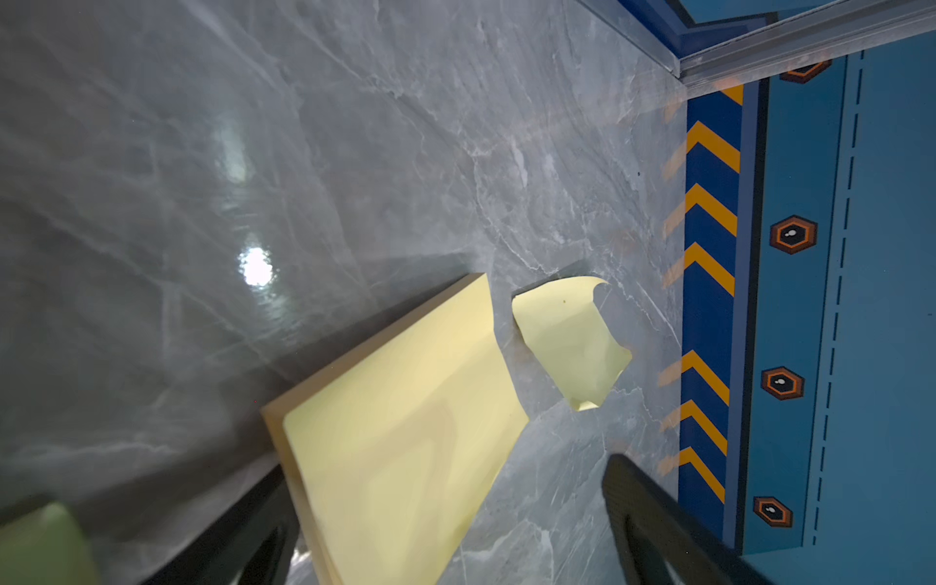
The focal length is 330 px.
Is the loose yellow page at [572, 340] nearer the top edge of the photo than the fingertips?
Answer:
Yes.
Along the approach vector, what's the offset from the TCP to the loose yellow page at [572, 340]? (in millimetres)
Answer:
114 mm.
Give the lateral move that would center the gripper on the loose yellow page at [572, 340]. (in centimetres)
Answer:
7.5 cm to the right.
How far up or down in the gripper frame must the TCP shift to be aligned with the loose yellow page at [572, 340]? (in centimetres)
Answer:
3.8 cm down.
